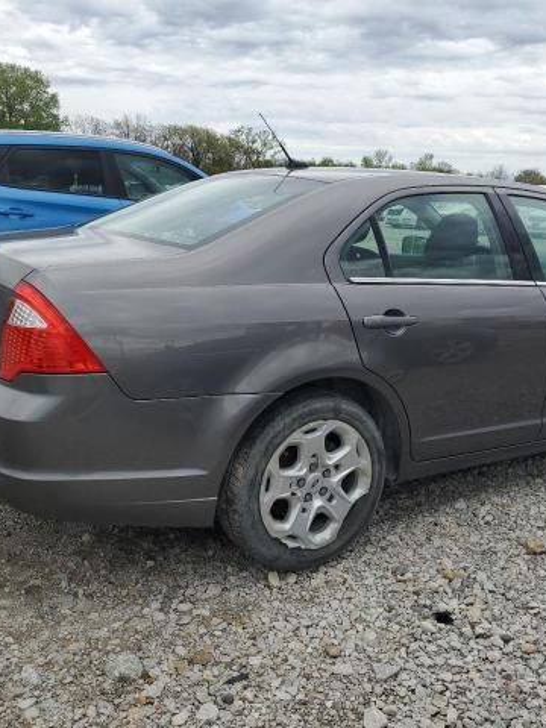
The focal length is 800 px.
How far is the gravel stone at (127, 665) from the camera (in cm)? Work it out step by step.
Edges: (105, 667), (144, 667)
True span ~ 11.7 cm
Apparent span = 144 - 105 = 39 px
Distance = focal length * true span / apparent span = 800 * 11.7 / 39 = 240.0 cm
